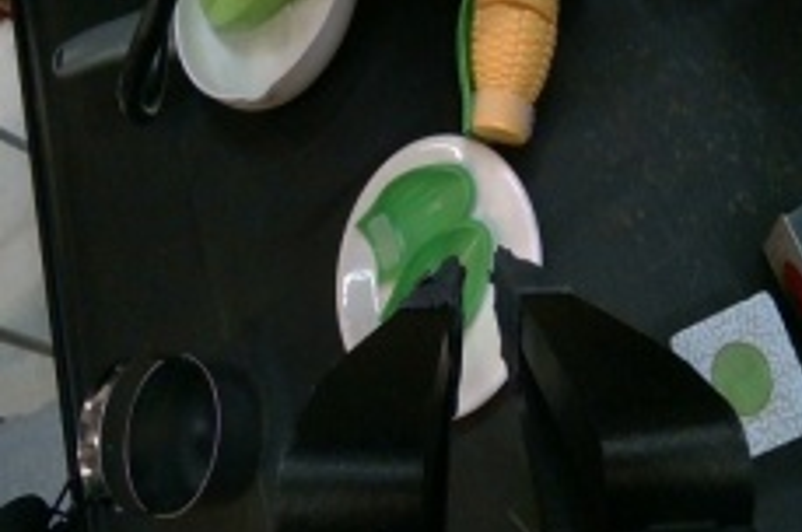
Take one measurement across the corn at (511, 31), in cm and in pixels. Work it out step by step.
Real size ~ 3.4 cm
Edge pixels: (474, 31), (555, 31)
Size in the image = 555 - 474 = 81 px
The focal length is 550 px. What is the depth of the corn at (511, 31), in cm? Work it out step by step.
Distance = focal length * real size / size in the image = 550 * 3.4 / 81 = 23.1 cm
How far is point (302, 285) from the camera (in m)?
0.27
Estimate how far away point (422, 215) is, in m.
0.24
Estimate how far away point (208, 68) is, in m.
0.30
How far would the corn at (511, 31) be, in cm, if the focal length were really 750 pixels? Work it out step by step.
Distance = focal length * real size / size in the image = 750 * 3.4 / 81 = 31.5 cm
